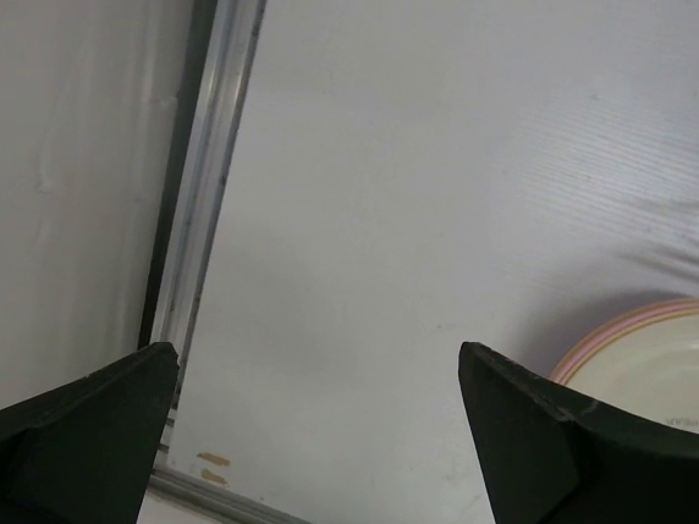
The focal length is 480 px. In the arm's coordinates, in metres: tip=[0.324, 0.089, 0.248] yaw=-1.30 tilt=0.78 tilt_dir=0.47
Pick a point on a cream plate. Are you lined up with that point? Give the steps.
Cream plate: pixel (659, 373)
Where the gripper would land if it went straight down: (384, 281)
Gap right in the picture ≈ 0.199 m
Gap up in the picture ≈ -0.065 m
Picture right, in the arm's axes = (cos(yaw), sin(yaw)) = (cos(-1.30), sin(-1.30)) = (0.267, -0.964)
Picture up, in the arm's axes = (-sin(yaw), cos(yaw)) = (0.964, 0.267)
Move = gap right * picture right + gap up * picture up = 0.199 * (0.267, -0.964) + (-0.065) * (0.964, 0.267) = (-0.010, -0.209) m
New position = tip + move = (0.324, 0.089) + (-0.010, -0.209) = (0.314, -0.120) m
Distance to move = sqrt((-0.010)^2 + (-0.209)^2) = 0.209 m
Lined up (within 0.02 m)? 0.209 >= 0.02, so no
